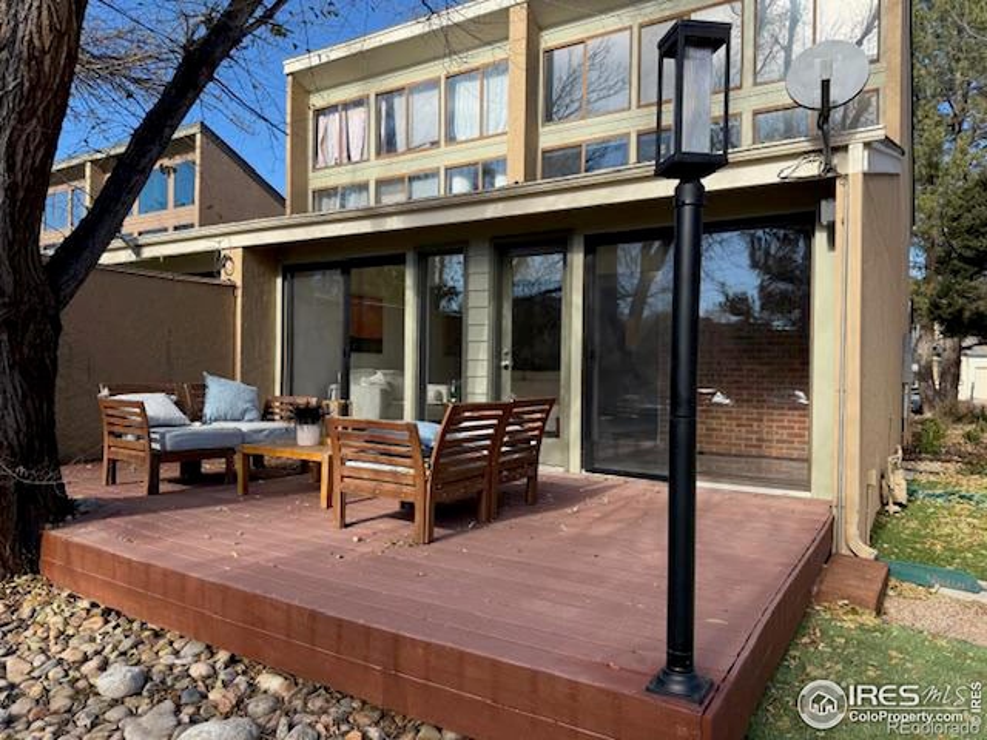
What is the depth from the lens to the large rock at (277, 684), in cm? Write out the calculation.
Opposite edges: (256, 678), (295, 690)
Real size across the line of sight ≈ 16.1 cm
Size in pixels = sqrt((295 - 256)^2 + (690 - 678)^2) = 41 px
Focal length ≈ 660 px
Distance from the camera = focal length * real size / size in pixels = 660 * 16.1 / 41 = 259.2 cm
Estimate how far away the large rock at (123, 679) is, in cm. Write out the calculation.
Opposite edges: (95, 687), (146, 673)
Real size across the line of sight ≈ 21.3 cm
Size in pixels = sqrt((146 - 95)^2 + (687 - 673)^2) = 53 px
Distance from the camera = focal length * real size / size in pixels = 660 * 21.3 / 53 = 265.2 cm
